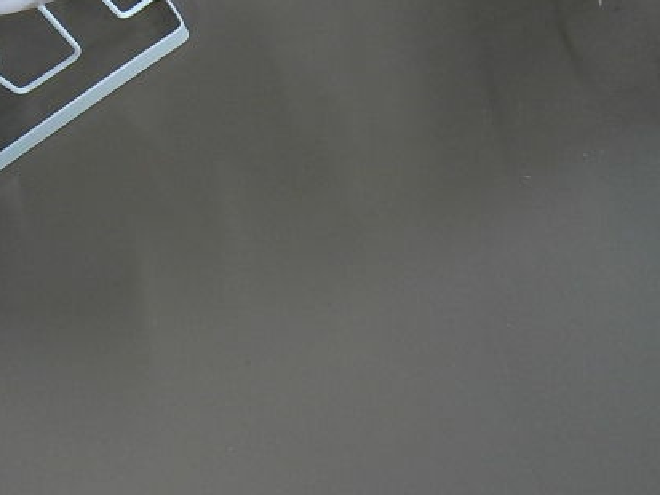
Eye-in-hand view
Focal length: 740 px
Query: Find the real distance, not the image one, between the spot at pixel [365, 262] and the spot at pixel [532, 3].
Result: 0.169 metres.
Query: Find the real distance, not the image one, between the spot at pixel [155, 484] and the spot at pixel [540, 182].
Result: 0.261 metres.
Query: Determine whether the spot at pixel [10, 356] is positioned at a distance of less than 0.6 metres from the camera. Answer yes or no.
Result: Yes.
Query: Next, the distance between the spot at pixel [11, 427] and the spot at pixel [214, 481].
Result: 0.118 metres.
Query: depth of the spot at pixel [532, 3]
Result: 0.423 metres.
